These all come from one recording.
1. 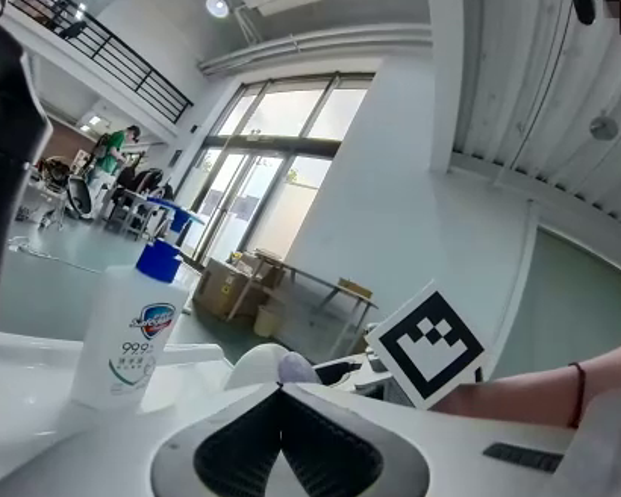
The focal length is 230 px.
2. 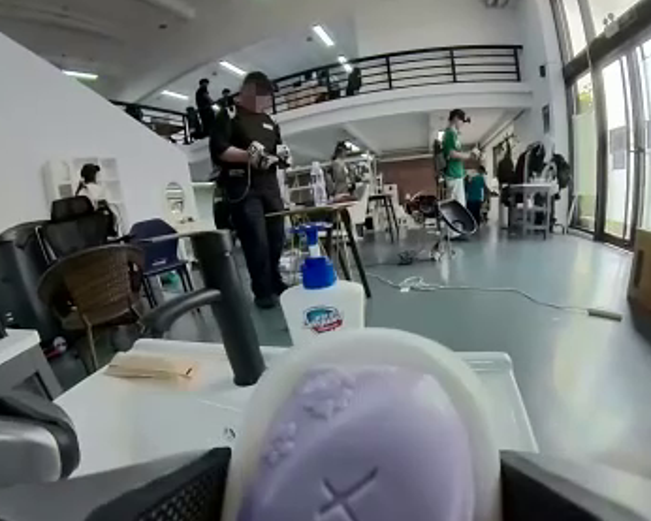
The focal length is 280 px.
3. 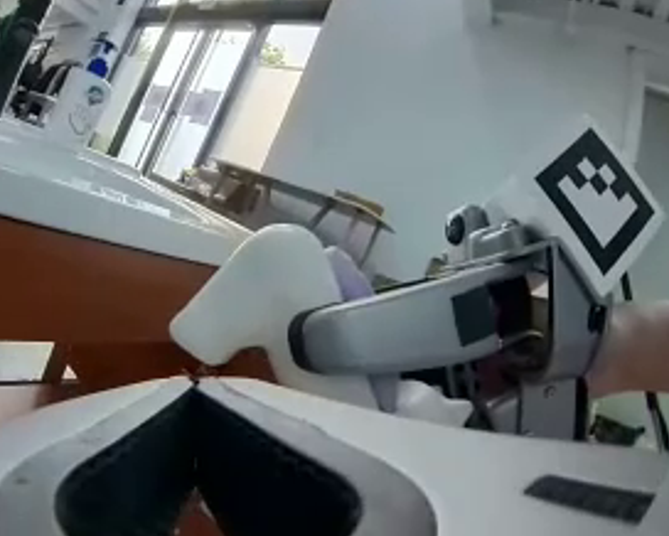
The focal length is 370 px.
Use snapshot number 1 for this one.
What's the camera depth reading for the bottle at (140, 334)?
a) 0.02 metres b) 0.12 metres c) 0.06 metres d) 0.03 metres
b
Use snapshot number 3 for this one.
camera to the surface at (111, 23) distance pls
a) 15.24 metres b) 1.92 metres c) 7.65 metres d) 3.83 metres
d
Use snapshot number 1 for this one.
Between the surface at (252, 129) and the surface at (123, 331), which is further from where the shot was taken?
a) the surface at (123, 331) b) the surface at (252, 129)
b
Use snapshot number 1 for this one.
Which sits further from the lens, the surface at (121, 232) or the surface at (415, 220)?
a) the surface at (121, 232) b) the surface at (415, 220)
a
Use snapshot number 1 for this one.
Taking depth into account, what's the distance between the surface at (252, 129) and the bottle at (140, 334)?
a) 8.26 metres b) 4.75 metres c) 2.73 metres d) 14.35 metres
b
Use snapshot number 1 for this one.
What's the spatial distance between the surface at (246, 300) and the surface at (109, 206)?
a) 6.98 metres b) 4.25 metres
b
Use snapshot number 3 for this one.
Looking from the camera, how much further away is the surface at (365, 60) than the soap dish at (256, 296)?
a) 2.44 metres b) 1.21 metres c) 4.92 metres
a
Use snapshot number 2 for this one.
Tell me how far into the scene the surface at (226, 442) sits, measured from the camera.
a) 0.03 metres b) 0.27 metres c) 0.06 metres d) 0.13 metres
b
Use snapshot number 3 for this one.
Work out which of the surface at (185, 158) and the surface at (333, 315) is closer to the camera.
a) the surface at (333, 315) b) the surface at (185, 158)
a
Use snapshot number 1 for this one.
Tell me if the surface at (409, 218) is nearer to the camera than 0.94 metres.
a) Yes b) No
b
